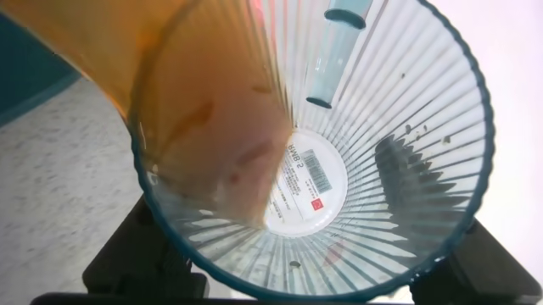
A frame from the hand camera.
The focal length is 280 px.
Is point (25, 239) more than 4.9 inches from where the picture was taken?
yep
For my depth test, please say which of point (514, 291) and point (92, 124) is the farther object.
point (92, 124)
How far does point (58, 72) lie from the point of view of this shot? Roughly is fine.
5 inches
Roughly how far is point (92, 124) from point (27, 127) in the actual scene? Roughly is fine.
2 inches
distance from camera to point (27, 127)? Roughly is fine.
8 inches
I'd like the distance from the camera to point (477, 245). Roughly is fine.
3 inches
